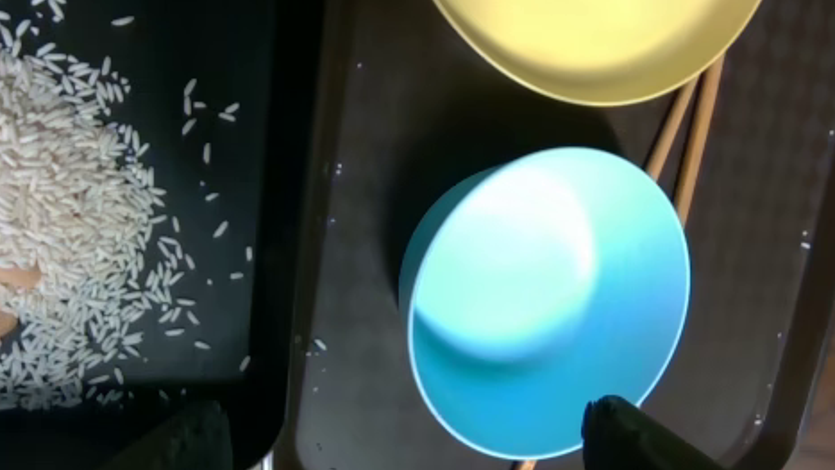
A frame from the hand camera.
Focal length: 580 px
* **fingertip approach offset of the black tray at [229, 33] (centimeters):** 14
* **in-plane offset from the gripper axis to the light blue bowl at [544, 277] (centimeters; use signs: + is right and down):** 6, 7
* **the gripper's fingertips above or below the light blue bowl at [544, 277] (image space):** below
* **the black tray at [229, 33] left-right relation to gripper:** left
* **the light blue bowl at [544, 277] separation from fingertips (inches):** 7
